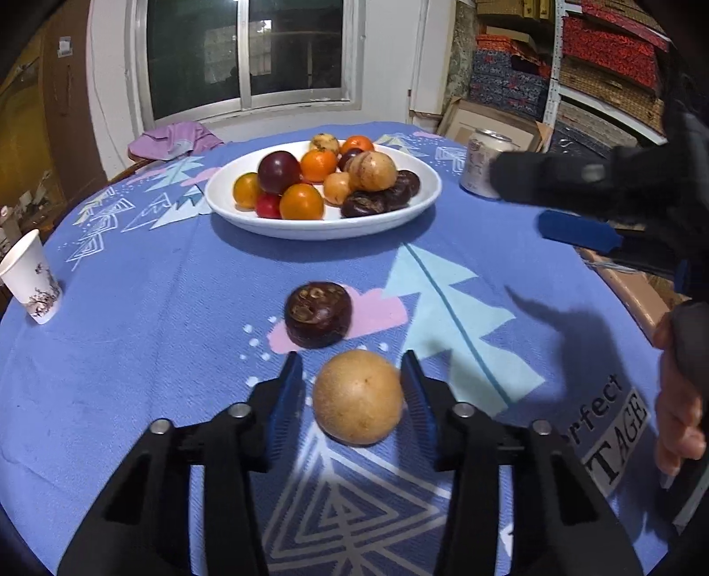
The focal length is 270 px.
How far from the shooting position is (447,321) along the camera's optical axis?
0.175 m

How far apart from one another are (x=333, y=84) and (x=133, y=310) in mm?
1516

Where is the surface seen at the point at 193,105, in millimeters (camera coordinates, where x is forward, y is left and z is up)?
(983, 806, 962)

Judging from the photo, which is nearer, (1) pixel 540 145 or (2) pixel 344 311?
(2) pixel 344 311

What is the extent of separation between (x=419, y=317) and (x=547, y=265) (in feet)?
0.552

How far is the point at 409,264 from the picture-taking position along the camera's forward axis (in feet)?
0.710

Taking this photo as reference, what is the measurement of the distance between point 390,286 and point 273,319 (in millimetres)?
86

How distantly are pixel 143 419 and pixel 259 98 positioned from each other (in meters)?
1.474

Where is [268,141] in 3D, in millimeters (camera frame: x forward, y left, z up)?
(470, 163, 303)

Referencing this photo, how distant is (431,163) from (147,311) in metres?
0.445

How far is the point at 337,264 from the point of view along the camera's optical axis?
0.701 ft

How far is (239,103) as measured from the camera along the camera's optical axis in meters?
1.064

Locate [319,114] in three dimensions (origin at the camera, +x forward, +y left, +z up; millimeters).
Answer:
(1161, 153, 899)

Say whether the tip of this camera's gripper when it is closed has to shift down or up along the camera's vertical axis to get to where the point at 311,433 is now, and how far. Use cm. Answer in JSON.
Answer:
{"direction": "down", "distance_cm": 3.6}

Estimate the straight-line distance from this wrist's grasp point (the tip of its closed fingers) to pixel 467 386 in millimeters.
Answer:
72

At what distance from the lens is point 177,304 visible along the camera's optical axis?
0.177m

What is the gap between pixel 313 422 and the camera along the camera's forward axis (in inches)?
4.99

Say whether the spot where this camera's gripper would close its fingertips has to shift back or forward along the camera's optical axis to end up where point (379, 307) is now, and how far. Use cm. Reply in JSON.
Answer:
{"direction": "forward", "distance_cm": 5.2}

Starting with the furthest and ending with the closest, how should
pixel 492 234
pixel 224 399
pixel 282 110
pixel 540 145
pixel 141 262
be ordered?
pixel 282 110 > pixel 540 145 > pixel 492 234 > pixel 141 262 > pixel 224 399

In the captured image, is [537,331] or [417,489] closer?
[417,489]

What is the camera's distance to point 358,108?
47.43 inches

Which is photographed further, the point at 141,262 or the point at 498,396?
the point at 141,262

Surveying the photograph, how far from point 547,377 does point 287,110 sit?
55.60 inches

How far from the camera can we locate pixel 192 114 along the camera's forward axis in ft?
3.283

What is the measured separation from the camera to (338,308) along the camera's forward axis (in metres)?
0.156

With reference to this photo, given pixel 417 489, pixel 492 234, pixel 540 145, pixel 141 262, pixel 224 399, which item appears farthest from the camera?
pixel 540 145

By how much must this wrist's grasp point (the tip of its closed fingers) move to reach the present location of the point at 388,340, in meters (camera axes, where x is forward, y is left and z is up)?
(0.034, -0.024, 0.005)
